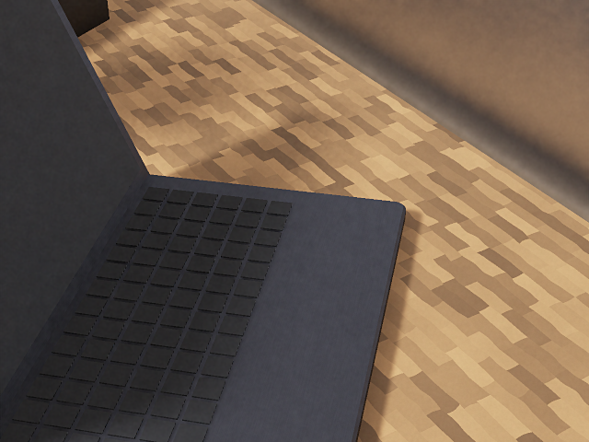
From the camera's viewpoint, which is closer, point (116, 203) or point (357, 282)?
point (357, 282)

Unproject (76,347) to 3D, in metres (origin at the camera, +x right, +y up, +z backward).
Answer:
(-0.134, -0.078, -0.637)

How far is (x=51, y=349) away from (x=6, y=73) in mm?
177

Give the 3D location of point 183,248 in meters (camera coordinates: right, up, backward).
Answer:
(-0.077, -0.019, -0.719)

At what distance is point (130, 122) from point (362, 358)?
0.360 meters

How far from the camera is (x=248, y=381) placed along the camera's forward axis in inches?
24.13

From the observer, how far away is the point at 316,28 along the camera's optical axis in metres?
1.058

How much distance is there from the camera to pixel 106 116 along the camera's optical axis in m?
0.758

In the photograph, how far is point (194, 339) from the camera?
25.29 inches

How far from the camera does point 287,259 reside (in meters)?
0.710

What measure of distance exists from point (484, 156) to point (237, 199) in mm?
212

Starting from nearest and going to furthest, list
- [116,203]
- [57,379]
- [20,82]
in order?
[57,379]
[20,82]
[116,203]

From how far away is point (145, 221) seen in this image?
0.746m

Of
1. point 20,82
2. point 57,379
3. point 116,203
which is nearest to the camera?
point 57,379

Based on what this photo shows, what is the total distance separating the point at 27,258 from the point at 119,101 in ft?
1.007

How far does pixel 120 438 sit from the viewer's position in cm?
57.7

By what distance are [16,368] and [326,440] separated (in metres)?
0.188

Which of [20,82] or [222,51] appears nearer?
[20,82]

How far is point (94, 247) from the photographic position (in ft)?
2.334

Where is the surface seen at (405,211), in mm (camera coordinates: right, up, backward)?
(81, 7, -759)

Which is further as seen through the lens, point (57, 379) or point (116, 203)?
point (116, 203)

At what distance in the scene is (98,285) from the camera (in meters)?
0.686

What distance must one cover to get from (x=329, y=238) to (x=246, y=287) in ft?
0.260
